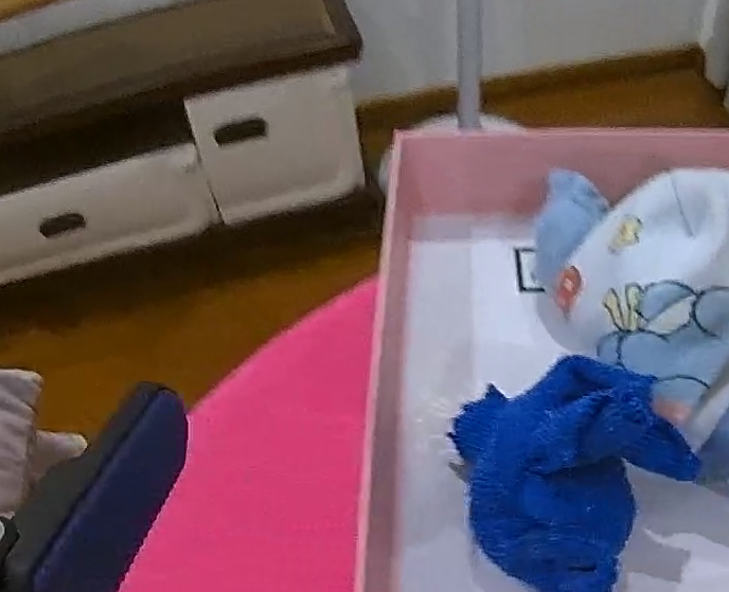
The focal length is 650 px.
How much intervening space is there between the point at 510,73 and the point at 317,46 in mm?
618

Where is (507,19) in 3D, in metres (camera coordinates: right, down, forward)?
(0.311, -0.613, 1.377)

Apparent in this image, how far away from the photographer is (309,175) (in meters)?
1.117

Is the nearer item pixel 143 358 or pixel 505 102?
pixel 143 358

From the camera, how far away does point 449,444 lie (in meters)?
0.248

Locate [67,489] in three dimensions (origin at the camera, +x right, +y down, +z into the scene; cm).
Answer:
(-4.1, 2.8, 8.4)

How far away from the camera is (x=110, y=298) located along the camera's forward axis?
4.313 feet

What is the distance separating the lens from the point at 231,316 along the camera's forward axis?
127.6 cm

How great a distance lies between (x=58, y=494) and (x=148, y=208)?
106.5 centimetres

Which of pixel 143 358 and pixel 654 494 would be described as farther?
pixel 143 358

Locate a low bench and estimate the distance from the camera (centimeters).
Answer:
[118,123], 104.9 centimeters

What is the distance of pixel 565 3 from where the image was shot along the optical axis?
136.8 centimetres

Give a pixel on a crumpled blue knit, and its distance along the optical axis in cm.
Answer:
[552, 499], 19.4 cm

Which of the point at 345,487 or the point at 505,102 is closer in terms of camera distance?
the point at 345,487

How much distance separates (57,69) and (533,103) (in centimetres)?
111.1

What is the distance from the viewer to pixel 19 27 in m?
1.127

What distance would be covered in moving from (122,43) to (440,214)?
3.427 feet

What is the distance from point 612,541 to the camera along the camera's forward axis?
186 millimetres

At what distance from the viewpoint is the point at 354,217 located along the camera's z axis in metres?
1.391
